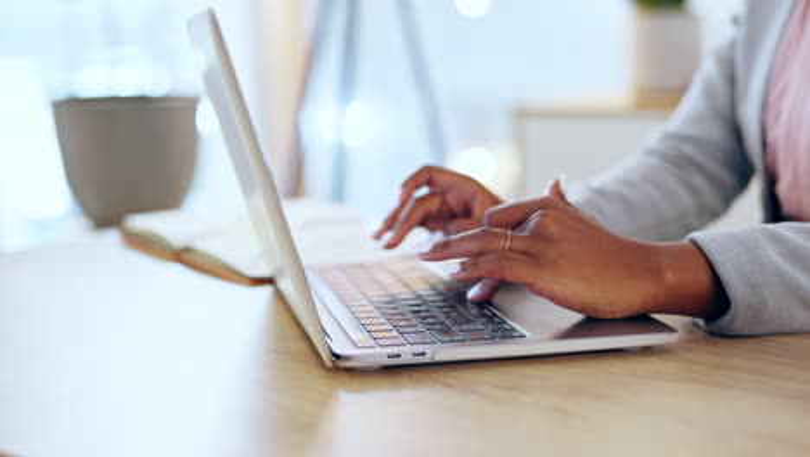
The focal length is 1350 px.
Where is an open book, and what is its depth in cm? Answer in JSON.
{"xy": [241, 241], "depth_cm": 112.3}
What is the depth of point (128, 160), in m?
1.342
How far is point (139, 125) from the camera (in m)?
1.336
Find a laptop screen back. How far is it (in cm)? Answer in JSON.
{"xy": [255, 177], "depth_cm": 77.0}
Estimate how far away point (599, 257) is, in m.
0.795
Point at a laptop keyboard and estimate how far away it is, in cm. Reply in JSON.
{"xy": [411, 305], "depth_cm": 85.2}
